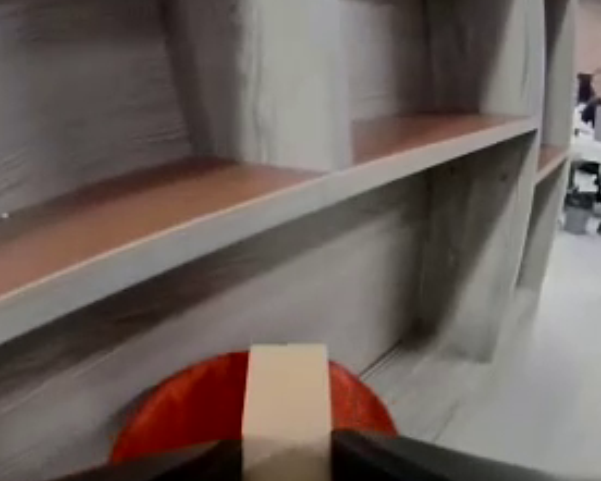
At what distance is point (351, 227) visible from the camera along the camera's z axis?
1.148ft

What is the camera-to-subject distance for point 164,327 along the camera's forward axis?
234 mm

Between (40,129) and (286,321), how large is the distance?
26.2 cm

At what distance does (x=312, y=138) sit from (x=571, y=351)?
0.570 metres

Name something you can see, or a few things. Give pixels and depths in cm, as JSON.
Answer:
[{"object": "red container", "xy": [177, 421], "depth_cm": 21.3}, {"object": "tan block", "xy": [286, 429], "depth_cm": 9.4}]

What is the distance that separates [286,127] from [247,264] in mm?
158

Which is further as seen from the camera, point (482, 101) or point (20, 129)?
point (482, 101)

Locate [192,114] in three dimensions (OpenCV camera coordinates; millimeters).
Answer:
(-67, -81, 196)

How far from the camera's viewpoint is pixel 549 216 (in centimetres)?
52.7

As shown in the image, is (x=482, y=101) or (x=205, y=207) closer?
(x=205, y=207)

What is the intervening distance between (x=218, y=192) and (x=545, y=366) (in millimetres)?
540

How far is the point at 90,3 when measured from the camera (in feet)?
0.494

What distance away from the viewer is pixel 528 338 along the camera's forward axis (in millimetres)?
474

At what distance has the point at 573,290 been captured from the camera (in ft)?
1.874

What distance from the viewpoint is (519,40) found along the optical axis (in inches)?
11.13

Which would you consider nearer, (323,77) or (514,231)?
(323,77)

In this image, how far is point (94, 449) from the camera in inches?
8.27

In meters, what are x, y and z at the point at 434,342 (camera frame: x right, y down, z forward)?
(0.216, 0.160, 0.492)
